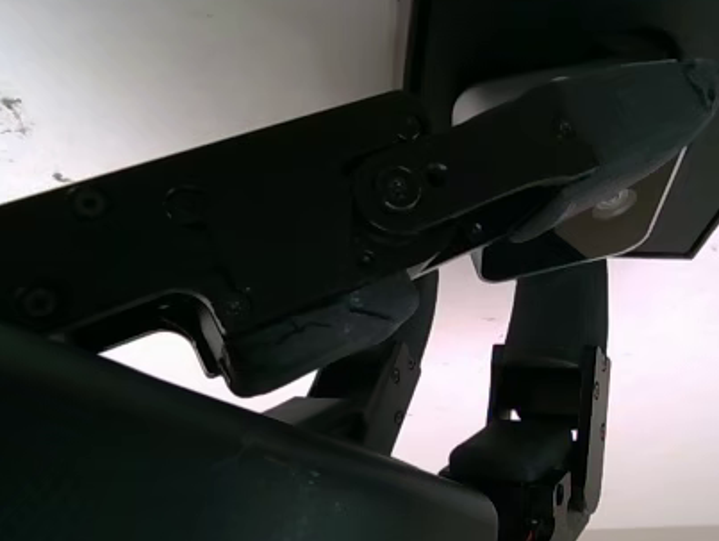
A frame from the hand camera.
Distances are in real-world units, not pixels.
For the log: distance between pixel (2, 304) and pixel (190, 68)? Answer in a sentence.
Answer:
The real-world distance between pixel (2, 304) and pixel (190, 68) is approximately 128 millimetres.
Which sits in front relative to the camera, pixel (691, 347) or pixel (252, 165)? Answer in a sentence.
Answer:
Pixel (691, 347) and pixel (252, 165) differ in depth, and the closer of them is pixel (252, 165).
How far back from the lens is pixel (231, 261)? Answer in a sentence.
Answer:
From the lens, pixel (231, 261) is about 80 millimetres away.
does the camera sit more than 54 millimetres from pixel (207, 216)
Answer:
yes
Checking: how far is pixel (396, 68) from my camera right now? Answer in a sentence.
Answer:
The camera sees pixel (396, 68) at a depth of 164 millimetres.
